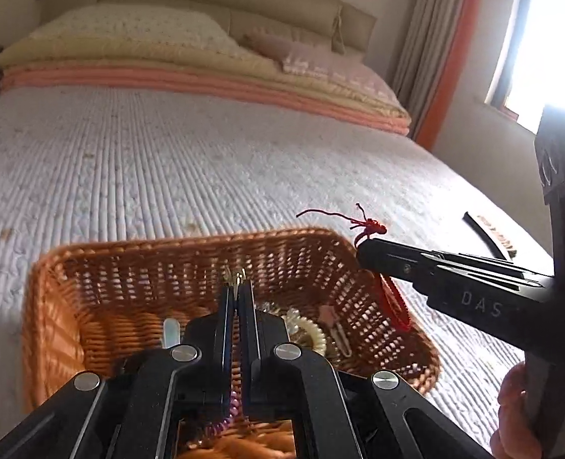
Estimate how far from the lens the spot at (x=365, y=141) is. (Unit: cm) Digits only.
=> 106
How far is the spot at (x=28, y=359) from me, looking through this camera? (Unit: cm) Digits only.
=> 12
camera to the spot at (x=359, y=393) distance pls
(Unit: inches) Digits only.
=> 3
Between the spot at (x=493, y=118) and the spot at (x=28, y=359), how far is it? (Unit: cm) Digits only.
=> 218
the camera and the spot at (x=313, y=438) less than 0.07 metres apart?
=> yes
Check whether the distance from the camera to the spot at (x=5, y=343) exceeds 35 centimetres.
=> no
